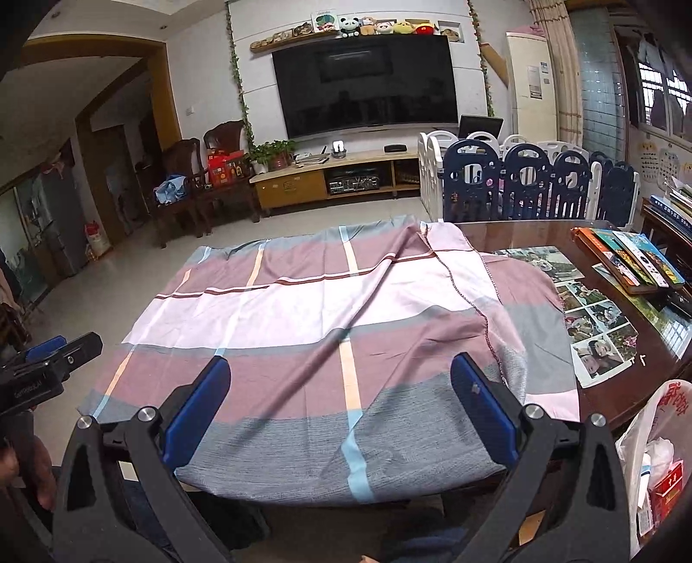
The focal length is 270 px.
Operator: Check if the spot at pixel x=403, y=269 is closer to camera than the spot at pixel x=443, y=323.
Robot: no
Operator: Taking depth into account, what's the distance between the spot at pixel x=257, y=444 and the spot at pixel x=193, y=152?
Robot: 121.7 inches
Operator: Which is the far one, the spot at pixel x=193, y=152 or the spot at pixel x=495, y=376?
Robot: the spot at pixel x=193, y=152
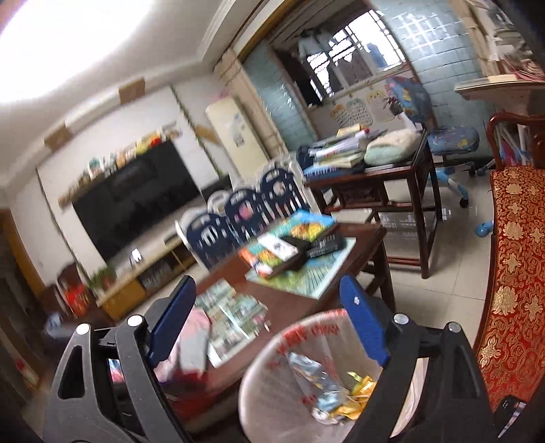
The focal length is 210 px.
Operator: Taking depth into account, what's the distance between the spot at pixel x=177, y=67 and the spot at pixel x=342, y=106?
Robot: 105.4 inches
Operator: Which is the far one, the spot at pixel x=233, y=173 or the spot at pixel x=287, y=229?
Robot: the spot at pixel x=233, y=173
